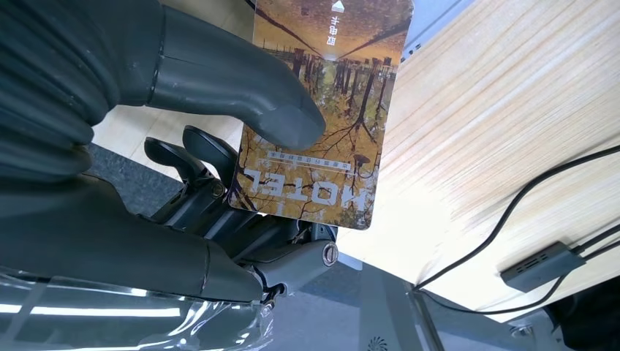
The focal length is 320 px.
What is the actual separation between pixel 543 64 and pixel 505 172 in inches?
2.96

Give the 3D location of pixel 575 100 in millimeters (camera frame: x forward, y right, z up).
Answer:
(177, 152, 45)

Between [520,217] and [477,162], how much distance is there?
85 millimetres

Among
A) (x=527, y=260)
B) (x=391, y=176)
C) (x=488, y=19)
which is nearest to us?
(x=488, y=19)

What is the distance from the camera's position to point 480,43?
0.489 feet

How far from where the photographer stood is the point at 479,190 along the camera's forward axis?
221 millimetres

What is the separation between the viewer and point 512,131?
0.615 ft

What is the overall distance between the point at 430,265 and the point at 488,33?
0.201 metres

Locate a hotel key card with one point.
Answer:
[324, 109]

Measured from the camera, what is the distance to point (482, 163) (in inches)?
8.00

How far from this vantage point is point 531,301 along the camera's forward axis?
352 millimetres

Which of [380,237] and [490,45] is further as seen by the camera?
[380,237]

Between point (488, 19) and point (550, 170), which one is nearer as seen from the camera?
point (488, 19)

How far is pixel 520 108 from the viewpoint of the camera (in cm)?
17.7

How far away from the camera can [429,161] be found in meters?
0.197

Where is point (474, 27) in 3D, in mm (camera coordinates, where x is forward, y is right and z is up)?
(143, 76, 70)

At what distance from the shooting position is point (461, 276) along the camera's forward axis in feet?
0.985

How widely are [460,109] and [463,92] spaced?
10mm
